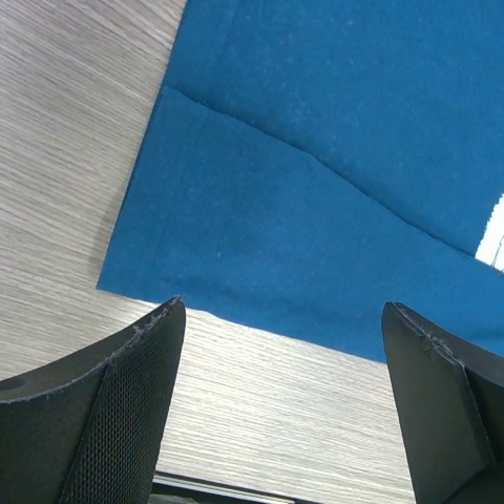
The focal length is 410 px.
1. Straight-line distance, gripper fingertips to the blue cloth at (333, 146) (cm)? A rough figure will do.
Approximately 16 cm.
